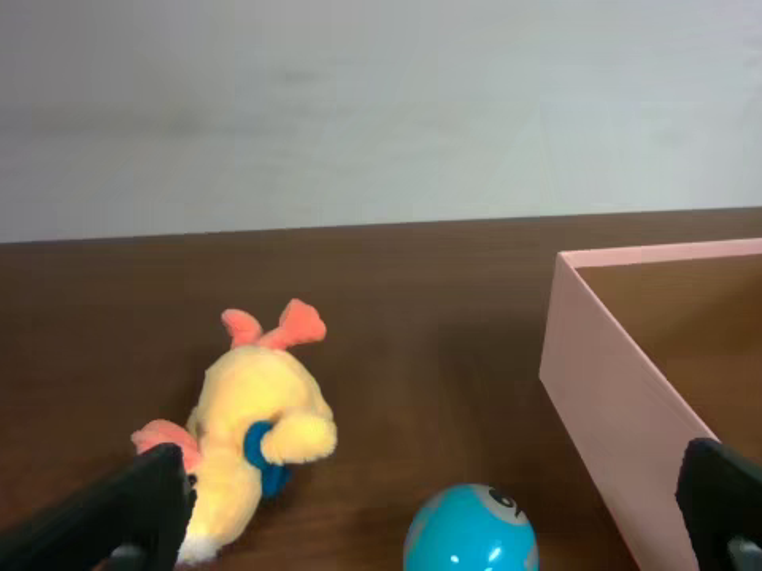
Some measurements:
Query: How do I get my jaws over to the blue ball? Need all three directions.
Result: 1.3 centimetres right, 10.8 centimetres down, 7.2 centimetres forward.
Query: Determine how far the end effector tips are from the yellow plush duck.
Result: 19.9 centimetres.
